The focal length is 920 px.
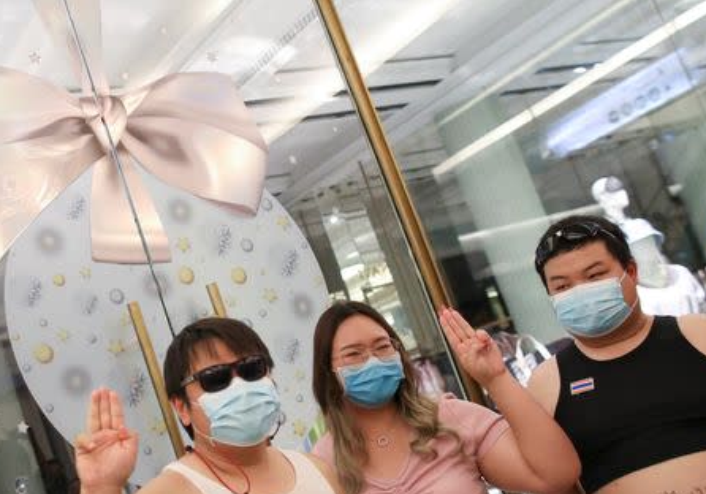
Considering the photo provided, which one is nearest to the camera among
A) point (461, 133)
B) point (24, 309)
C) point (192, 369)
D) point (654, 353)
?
point (192, 369)

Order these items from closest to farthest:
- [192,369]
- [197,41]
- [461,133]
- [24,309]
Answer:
[192,369] < [24,309] < [197,41] < [461,133]

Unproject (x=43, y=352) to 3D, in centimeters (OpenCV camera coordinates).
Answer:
(-88, 30, 252)

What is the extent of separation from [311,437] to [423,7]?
2054mm

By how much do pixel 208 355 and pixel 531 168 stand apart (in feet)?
9.58

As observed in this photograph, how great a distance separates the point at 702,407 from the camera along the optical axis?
206 centimetres

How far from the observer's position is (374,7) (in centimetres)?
377

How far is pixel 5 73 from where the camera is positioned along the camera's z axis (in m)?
2.73

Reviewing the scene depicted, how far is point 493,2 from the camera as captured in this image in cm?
437

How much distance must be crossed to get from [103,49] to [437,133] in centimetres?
148

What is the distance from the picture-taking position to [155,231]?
2839 mm

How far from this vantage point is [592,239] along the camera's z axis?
2.19 m

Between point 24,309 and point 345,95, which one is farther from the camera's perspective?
point 345,95

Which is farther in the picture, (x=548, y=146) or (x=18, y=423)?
(x=548, y=146)

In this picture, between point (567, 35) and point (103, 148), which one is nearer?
point (103, 148)

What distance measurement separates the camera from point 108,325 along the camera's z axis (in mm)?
2656

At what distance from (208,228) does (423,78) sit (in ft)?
4.51

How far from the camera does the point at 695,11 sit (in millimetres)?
5073

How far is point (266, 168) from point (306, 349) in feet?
2.10

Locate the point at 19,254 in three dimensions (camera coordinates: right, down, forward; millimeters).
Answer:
(-964, 19, 2579)

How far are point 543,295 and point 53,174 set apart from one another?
195cm

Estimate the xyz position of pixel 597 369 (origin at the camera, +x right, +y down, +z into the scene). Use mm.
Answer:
(554, 282, 2174)

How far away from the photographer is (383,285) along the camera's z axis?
3220 mm
